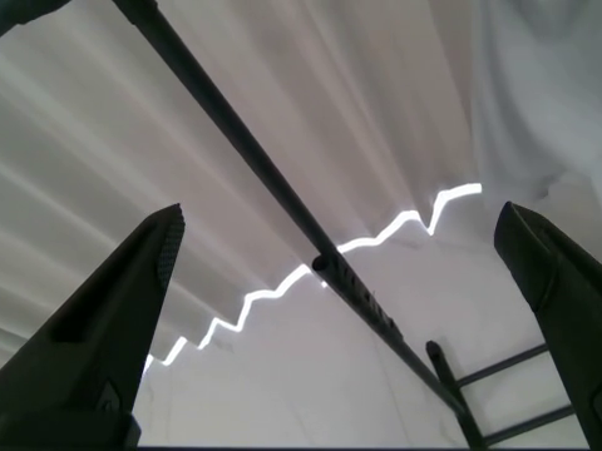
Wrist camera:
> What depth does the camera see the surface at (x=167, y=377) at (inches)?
The surface at (x=167, y=377) sits about 59.2 in away.
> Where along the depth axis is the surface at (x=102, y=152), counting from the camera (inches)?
About 40.3 in.
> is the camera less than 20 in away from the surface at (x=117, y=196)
no
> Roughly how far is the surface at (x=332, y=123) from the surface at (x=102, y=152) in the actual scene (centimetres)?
That's roughly 59.9 cm.
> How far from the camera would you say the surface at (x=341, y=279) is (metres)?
Roughly 0.509 m from the viewpoint.
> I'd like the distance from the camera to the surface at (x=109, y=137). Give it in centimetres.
Close to 100.3 cm.
